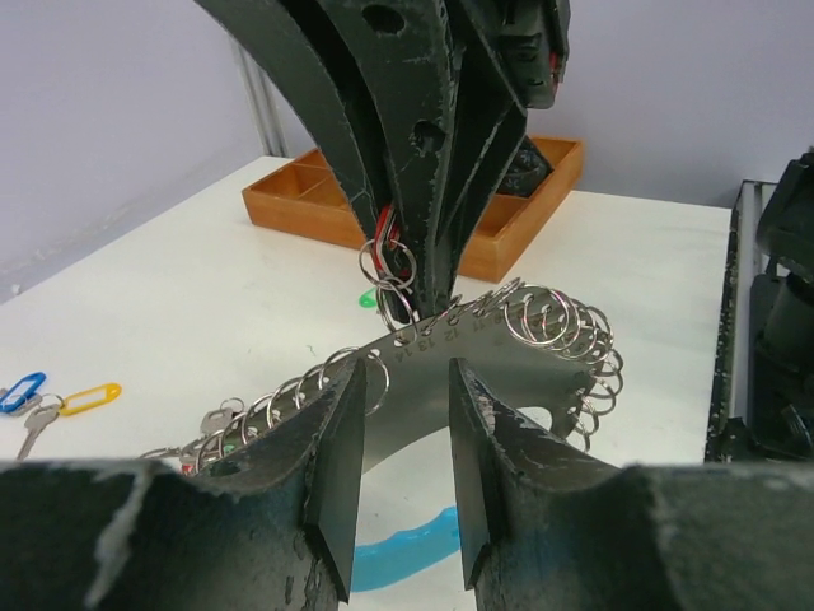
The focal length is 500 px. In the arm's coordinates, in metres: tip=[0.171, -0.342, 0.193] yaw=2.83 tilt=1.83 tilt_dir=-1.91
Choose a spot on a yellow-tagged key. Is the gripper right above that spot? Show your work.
Yellow-tagged key: at (78, 404)
Spot straight below the gripper: (406, 368)
Offset right in the image ≈ -0.303 m
Offset up in the image ≈ 0.182 m, after correcting for the viewing angle (in raw pixels, the point is below the landing spot)
Image right, in the arm's axes = (cos(yaw), sin(yaw)) = (cos(2.83), sin(2.83)) = (-0.952, 0.307)
Image up, in the arm's axes = (-sin(yaw), cos(yaw)) = (-0.307, -0.952)
Move = offset right * image right + offset up * image up = -0.303 * (-0.952, 0.307) + 0.182 * (-0.307, -0.952) = (0.233, -0.266) m
Target = tip + move = (0.171, -0.342) + (0.233, -0.266) = (0.404, -0.608) m
Distance to move = sqrt(0.233^2 + (-0.266)^2) = 0.354 m
Lined up (within 0.02 m)? 0.354 >= 0.02, so no
